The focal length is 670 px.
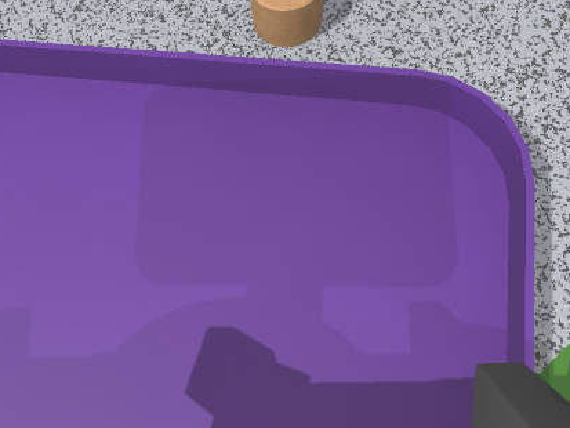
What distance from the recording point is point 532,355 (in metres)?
0.168

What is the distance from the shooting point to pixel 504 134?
0.639 feet

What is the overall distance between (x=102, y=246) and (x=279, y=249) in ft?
0.177

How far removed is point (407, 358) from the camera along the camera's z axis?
0.185m

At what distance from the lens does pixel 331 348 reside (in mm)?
187

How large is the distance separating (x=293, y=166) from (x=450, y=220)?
0.162ft

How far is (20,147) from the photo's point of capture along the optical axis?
0.702 feet

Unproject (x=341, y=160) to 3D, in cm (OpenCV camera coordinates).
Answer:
(1.7, -1.6, 20.8)

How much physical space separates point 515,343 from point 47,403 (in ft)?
0.421

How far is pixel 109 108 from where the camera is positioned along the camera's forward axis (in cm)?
21.8

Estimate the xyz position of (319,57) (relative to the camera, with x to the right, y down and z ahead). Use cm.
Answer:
(1.1, -5.3, 22.5)

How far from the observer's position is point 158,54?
205 millimetres

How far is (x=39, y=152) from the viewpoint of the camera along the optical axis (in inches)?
8.38

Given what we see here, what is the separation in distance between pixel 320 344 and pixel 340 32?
107 millimetres
